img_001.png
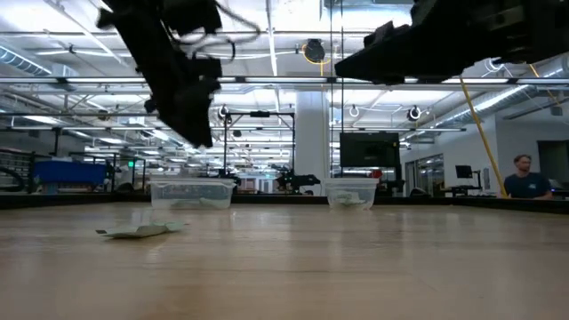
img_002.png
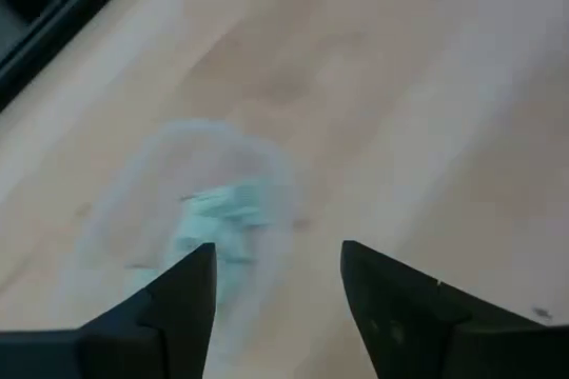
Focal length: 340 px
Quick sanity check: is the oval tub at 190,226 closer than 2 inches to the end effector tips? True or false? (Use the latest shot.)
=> False.
